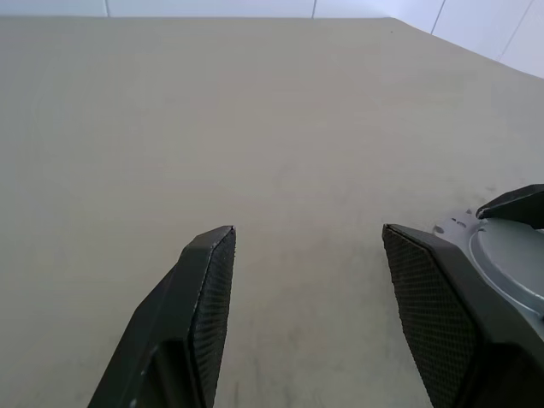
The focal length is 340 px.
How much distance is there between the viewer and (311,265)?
19.2cm

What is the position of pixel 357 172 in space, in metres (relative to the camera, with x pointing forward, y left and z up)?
(0.265, -0.067, 0.025)

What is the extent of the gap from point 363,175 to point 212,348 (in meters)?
0.21

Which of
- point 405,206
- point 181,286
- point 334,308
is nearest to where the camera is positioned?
point 181,286

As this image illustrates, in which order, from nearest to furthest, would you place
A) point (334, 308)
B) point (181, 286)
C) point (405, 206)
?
point (181, 286)
point (334, 308)
point (405, 206)

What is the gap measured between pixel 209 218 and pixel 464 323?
16.4 cm

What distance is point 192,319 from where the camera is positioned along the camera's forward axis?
2.42 inches

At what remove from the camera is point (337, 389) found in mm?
144

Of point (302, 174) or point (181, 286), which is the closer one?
point (181, 286)

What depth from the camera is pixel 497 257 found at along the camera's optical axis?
0.533 feet

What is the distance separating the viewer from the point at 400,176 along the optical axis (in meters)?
0.27

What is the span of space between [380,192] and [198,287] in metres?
0.21

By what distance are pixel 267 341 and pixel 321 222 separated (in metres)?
0.09

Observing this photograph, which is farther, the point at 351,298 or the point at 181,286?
the point at 351,298

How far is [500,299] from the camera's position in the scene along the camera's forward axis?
0.205 feet

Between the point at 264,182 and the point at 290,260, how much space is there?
7.0 cm

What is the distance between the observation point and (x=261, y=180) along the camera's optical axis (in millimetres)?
243

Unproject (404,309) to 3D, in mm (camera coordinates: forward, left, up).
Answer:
(90, -35, -28)

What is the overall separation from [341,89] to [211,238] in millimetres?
344

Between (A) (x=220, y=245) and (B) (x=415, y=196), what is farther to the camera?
(B) (x=415, y=196)

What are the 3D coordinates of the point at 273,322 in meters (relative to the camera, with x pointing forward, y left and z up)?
(0.164, -0.001, -0.058)

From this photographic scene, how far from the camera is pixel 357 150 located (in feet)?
0.95

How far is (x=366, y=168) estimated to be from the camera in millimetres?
270
